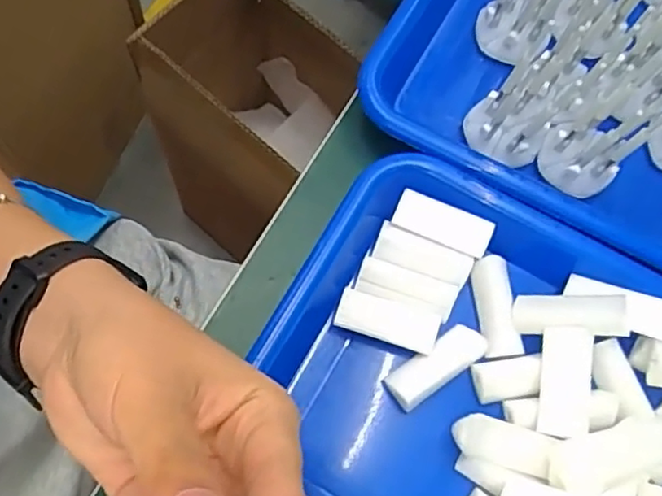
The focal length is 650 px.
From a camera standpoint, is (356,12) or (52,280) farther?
(356,12)

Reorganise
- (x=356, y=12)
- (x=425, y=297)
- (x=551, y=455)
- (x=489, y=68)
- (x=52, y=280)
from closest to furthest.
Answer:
(x=52, y=280), (x=551, y=455), (x=425, y=297), (x=489, y=68), (x=356, y=12)

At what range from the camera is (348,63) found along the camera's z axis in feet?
2.35

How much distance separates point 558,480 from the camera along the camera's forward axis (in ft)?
0.87

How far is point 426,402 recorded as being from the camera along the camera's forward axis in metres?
0.29

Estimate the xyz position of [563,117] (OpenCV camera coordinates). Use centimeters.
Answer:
(11.7, -6.6, 33.4)

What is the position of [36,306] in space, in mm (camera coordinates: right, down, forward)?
(-112, 22, 239)

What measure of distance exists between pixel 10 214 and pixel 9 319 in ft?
0.22

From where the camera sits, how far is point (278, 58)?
0.87 meters

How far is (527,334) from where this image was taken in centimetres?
30.4

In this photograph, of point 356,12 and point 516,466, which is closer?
point 516,466

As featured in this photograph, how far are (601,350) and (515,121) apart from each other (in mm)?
120

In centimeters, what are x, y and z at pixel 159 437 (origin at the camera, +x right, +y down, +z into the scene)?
(-4.8, 5.2, 17.7)

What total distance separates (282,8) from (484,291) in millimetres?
571

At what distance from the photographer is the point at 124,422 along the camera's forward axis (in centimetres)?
18.2

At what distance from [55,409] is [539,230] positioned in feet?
0.72

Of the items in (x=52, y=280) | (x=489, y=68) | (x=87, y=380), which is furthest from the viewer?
(x=489, y=68)

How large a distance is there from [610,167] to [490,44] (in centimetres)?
9.1

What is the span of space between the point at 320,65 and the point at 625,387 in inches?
23.46

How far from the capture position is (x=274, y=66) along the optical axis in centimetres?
89.4

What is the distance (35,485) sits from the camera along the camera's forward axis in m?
0.37

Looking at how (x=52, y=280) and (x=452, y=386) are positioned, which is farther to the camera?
(x=452, y=386)

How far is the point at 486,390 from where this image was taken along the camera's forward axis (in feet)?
0.97
